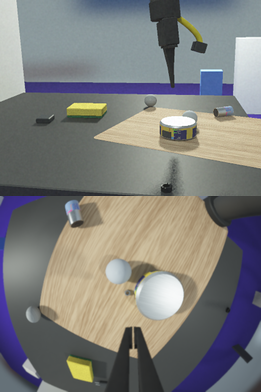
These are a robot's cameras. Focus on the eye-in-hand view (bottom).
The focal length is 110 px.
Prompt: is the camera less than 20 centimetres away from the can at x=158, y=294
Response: yes

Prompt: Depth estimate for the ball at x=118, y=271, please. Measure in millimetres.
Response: 141 millimetres

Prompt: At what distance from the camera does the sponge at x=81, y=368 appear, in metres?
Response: 0.217 metres

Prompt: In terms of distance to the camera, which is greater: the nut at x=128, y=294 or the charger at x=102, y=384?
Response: the charger

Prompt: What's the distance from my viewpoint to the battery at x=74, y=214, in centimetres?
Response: 12.1 centimetres

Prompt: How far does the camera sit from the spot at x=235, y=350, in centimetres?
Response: 126.1 centimetres

